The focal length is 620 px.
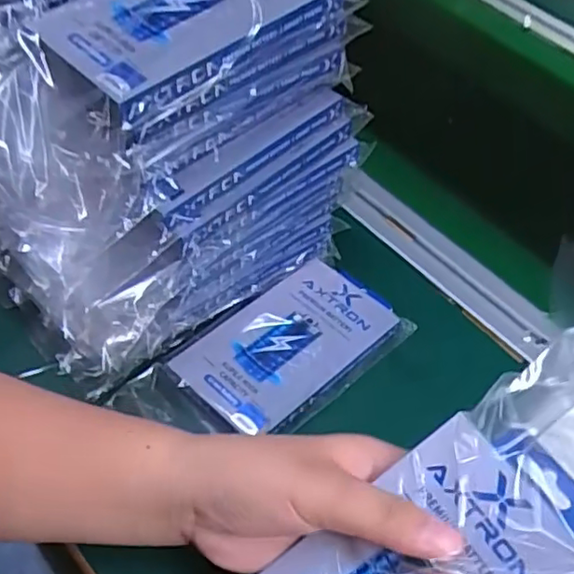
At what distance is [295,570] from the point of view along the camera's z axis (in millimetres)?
244

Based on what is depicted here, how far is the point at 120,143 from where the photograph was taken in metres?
0.299

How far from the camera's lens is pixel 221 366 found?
0.379m

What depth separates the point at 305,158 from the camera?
373 mm

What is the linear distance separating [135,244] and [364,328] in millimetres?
164

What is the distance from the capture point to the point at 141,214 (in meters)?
0.309

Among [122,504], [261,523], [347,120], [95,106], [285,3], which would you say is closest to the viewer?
[261,523]

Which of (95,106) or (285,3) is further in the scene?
(285,3)

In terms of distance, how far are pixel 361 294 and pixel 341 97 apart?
121mm

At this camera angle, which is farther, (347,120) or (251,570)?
(347,120)

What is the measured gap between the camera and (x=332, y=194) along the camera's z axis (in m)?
0.419

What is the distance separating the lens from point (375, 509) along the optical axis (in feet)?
0.711

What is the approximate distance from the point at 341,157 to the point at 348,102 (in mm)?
29

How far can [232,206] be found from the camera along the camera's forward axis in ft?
1.120

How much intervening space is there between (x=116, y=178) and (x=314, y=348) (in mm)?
156

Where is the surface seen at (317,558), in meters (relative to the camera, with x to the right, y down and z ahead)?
(0.013, 0.113, 0.241)

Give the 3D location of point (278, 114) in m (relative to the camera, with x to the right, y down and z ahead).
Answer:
(-0.005, -0.088, 0.359)

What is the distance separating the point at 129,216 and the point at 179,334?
0.104m

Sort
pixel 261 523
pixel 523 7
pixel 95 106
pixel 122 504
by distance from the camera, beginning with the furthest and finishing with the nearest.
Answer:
1. pixel 523 7
2. pixel 95 106
3. pixel 122 504
4. pixel 261 523

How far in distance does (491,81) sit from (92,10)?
50.0cm

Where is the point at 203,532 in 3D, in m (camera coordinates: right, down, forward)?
(-0.035, 0.104, 0.248)

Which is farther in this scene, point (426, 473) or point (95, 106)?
point (95, 106)

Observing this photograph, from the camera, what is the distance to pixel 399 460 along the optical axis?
247 millimetres
